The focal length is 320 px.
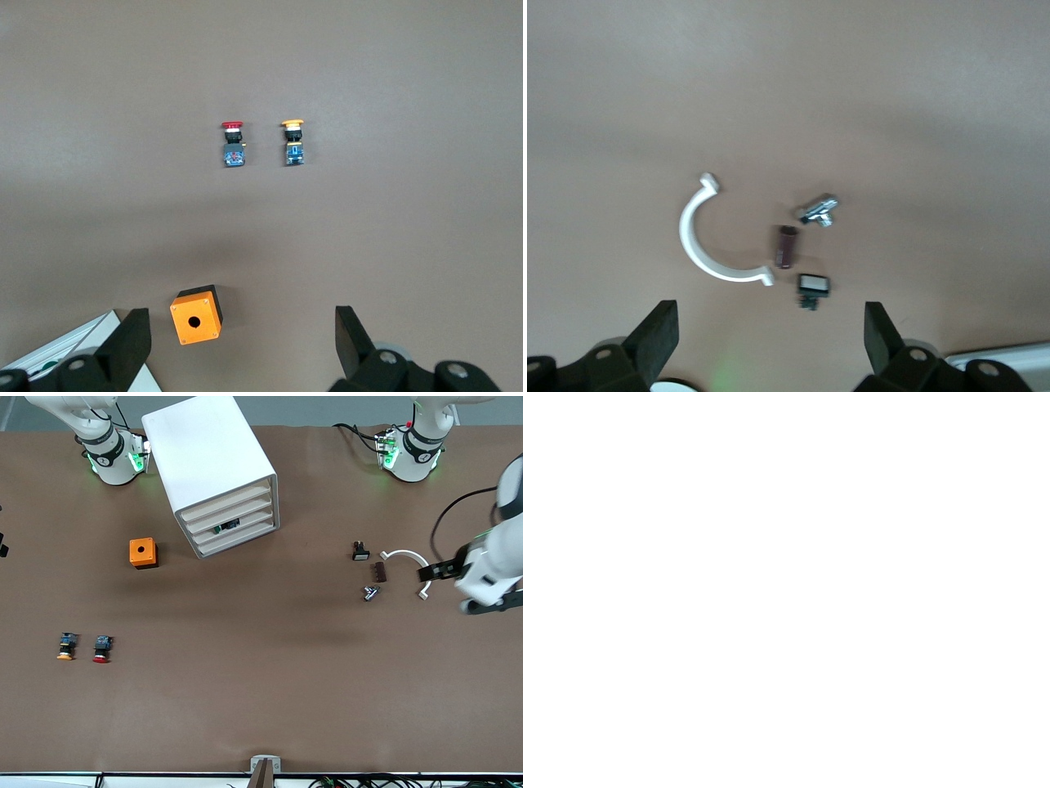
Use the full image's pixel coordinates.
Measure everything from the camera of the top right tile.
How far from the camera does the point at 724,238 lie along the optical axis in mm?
502

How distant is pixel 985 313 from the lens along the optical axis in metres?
0.54

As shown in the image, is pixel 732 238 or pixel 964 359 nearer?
pixel 732 238

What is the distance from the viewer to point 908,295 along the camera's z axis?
53.0cm

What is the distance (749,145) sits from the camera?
0.44m

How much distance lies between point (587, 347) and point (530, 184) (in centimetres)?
33.2

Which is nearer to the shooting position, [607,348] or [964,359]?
[607,348]

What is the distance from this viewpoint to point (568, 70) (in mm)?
415

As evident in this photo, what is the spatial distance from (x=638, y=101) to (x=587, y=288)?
1.145ft

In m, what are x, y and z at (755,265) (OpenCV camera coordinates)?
(-0.058, 0.108, 0.518)

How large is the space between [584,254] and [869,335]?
537 millimetres

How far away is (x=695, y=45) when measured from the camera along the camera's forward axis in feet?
1.31

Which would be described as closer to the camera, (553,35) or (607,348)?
(607,348)

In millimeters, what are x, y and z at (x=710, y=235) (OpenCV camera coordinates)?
(-128, 57, 501)

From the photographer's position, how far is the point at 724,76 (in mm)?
411

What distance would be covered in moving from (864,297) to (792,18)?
43.4 cm

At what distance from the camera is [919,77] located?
40.3 centimetres

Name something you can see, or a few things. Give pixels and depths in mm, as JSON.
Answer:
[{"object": "white curved clip", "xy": [700, 244], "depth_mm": 508}]
